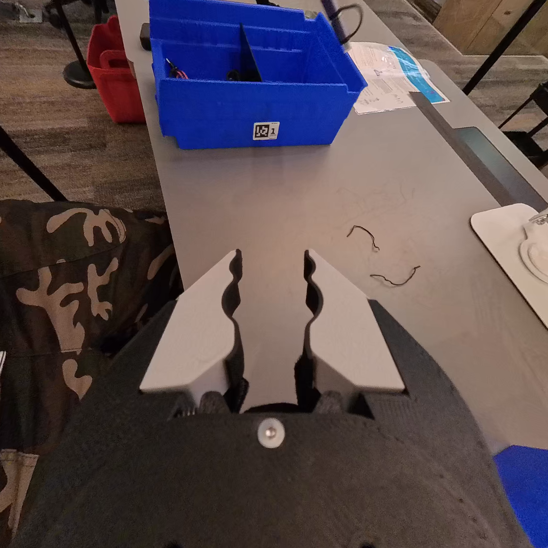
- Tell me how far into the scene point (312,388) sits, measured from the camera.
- Around 25.1 cm.
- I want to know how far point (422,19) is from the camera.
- Around 259.1 cm.
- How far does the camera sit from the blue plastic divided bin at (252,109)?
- Around 32.2 cm.
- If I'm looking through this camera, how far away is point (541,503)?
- Around 17.2 cm.
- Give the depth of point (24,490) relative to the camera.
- Around 20.9 cm.
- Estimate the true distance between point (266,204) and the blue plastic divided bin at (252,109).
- Around 12.9 cm.
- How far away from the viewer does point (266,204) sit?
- Around 34.6 cm.
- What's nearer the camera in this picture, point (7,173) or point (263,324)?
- Point (263,324).
